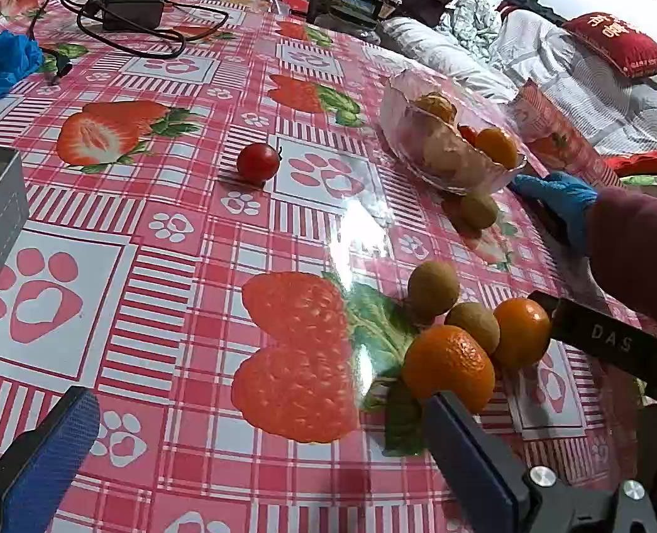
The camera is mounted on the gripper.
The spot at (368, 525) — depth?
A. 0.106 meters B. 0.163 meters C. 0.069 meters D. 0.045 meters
A.
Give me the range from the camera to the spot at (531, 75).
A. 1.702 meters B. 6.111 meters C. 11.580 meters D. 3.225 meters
A.
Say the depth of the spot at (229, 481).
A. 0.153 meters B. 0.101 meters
B.
